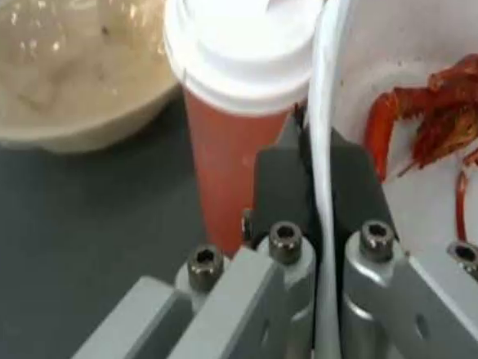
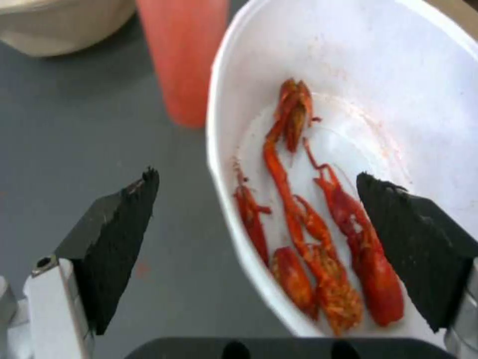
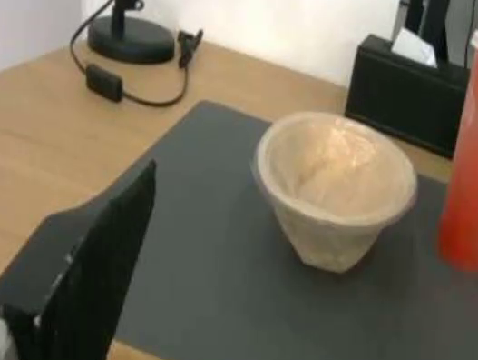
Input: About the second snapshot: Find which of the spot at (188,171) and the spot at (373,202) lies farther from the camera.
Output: The spot at (188,171).
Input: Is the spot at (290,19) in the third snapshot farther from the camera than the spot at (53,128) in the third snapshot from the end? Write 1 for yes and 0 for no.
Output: 1
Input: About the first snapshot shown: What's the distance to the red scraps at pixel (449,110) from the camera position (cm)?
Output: 18.5 cm.
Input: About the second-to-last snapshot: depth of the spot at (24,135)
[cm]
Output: 22.7 cm.
